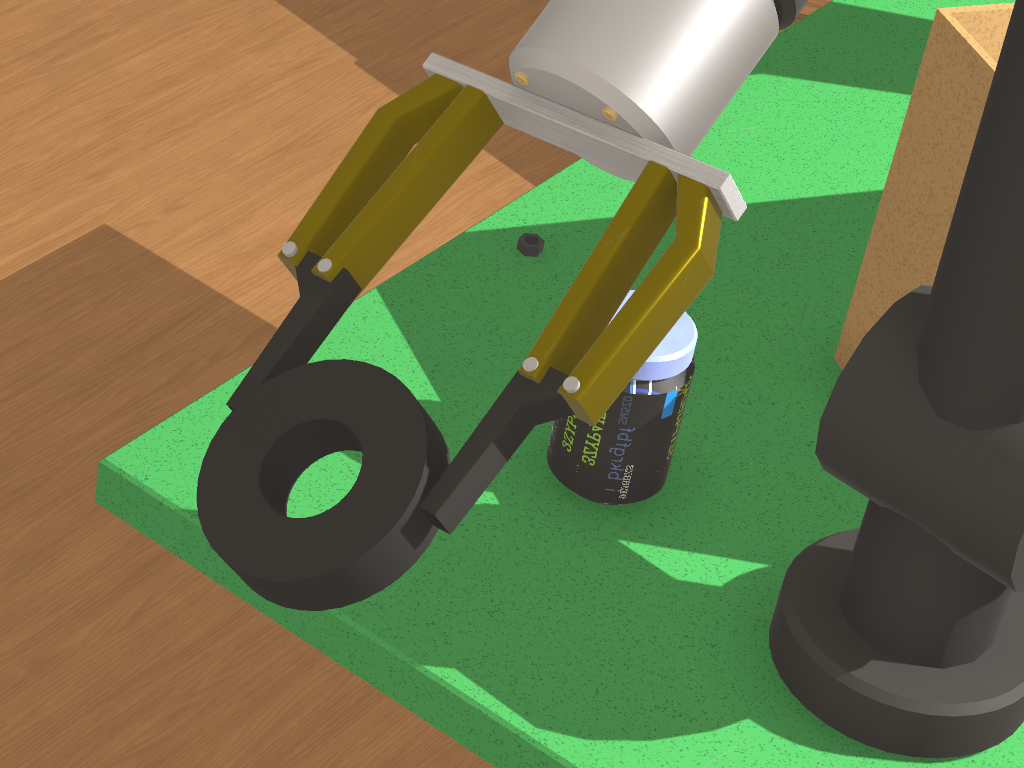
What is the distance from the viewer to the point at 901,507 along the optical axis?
4.033ft

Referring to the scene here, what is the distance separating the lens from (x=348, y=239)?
2.733ft

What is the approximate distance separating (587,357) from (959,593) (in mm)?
513

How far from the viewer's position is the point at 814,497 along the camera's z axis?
141.9 centimetres

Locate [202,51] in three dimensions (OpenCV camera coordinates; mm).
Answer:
(-357, -384, 3239)

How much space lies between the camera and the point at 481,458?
2.558 feet

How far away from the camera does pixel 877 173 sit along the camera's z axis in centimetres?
167.2

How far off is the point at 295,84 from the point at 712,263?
2457 millimetres

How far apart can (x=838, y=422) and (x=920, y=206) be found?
22.7 centimetres

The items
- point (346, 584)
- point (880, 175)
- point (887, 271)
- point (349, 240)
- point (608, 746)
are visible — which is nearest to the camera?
point (346, 584)

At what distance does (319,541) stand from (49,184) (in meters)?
2.260

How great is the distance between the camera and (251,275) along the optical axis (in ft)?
9.558

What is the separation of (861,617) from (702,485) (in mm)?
154

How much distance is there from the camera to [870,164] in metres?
1.678

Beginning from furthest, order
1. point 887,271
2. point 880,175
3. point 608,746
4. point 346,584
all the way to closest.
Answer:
point 880,175 > point 887,271 > point 608,746 > point 346,584

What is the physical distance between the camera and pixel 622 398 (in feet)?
4.397

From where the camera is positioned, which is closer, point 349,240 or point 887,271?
point 349,240

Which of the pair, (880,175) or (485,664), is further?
(880,175)

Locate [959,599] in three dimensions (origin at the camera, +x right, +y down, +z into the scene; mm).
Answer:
(200, 96, 1254)

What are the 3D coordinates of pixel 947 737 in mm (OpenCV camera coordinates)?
(197, 160, 1270)

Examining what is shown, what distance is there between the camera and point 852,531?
1347 mm

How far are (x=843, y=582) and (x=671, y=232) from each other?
1.099ft

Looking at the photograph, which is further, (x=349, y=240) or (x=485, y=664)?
(x=485, y=664)
